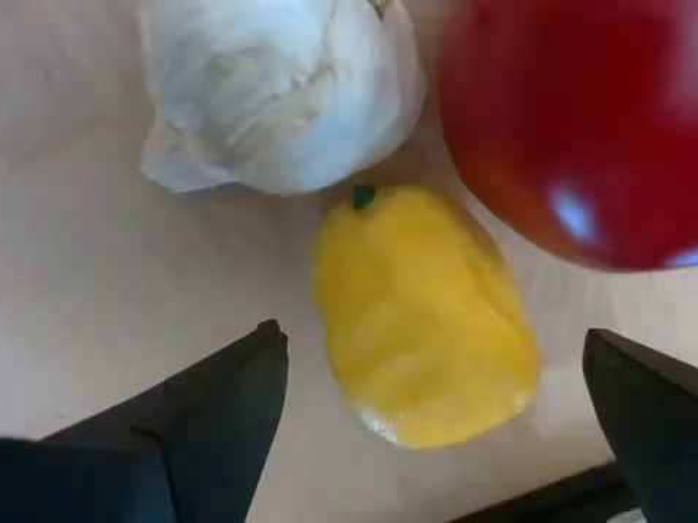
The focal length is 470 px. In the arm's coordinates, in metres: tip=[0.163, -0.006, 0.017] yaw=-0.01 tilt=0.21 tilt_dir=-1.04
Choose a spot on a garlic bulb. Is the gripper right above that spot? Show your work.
Garlic bulb: at (288, 82)
Where the gripper would land: (445, 344)
Offset right in the picture ≈ -0.028 m
Offset up in the picture ≈ 0.060 m
Picture right, in the arm's axes = (cos(yaw), sin(yaw)) = (cos(-0.01), sin(-0.01)) = (1.000, -0.010)
Picture up, in the arm's axes = (-sin(yaw), cos(yaw)) = (0.010, 1.000)
Move = offset right * picture right + offset up * picture up = -0.028 * (1.000, -0.010) + 0.060 * (0.010, 1.000) = (-0.027, 0.060) m
Target = tip + move = (0.163, -0.006) + (-0.027, 0.060) = (0.136, 0.054) m
Length of the move = sqrt((-0.027)^2 + 0.060^2) = 0.066 m
Lined up (within 0.02 m)? 0.066 >= 0.02, so no
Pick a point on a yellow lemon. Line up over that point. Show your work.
Yellow lemon: at (431, 343)
Where the gripper would land: (445, 344)
Offset right in the picture ≈ -0.006 m
Offset up in the picture ≈ 0.011 m
Picture right, in the arm's axes = (cos(yaw), sin(yaw)) = (cos(-0.01), sin(-0.01)) = (1.000, -0.010)
Picture up, in the arm's axes = (-sin(yaw), cos(yaw)) = (0.010, 1.000)
Move = offset right * picture right + offset up * picture up = -0.006 * (1.000, -0.010) + 0.011 * (0.010, 1.000) = (-0.006, 0.011) m
Target = tip + move = (0.163, -0.006) + (-0.006, 0.011) = (0.157, 0.005) m
Length of the move = sqrt((-0.006)^2 + 0.011^2) = 0.013 m
Already lined up (within 0.02 m)? 0.013 < 0.02, so yes
